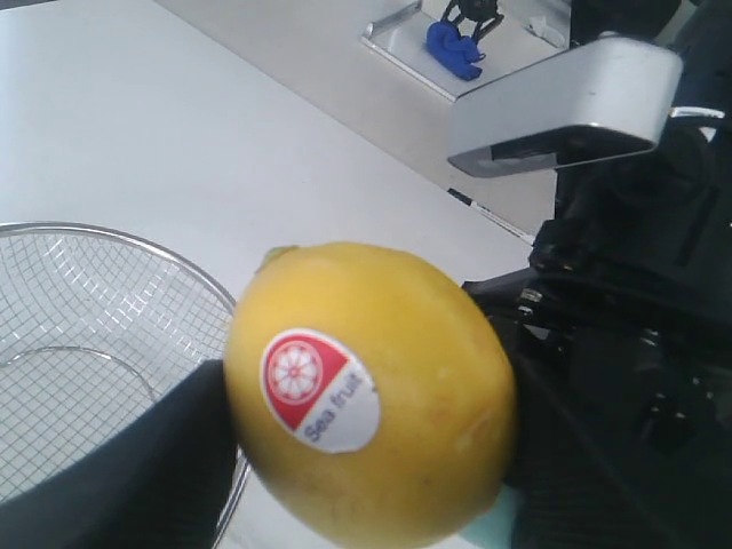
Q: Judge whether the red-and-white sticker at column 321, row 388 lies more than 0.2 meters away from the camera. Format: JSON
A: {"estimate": false}
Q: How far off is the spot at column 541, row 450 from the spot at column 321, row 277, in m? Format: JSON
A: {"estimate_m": 0.049}
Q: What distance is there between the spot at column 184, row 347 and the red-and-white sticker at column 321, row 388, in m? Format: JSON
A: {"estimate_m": 0.294}
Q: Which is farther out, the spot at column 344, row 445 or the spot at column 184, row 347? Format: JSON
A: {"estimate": "spot at column 184, row 347"}
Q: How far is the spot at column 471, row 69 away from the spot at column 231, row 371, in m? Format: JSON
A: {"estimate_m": 1.107}
